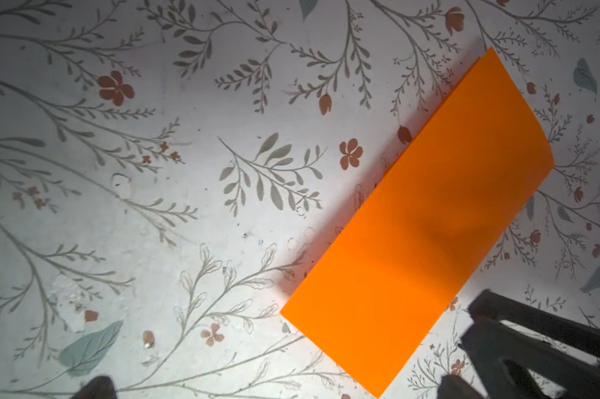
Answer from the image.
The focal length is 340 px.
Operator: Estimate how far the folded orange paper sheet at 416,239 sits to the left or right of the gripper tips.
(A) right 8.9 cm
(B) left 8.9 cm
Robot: A
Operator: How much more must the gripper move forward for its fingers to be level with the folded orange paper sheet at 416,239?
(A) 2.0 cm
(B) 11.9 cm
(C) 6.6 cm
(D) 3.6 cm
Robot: B
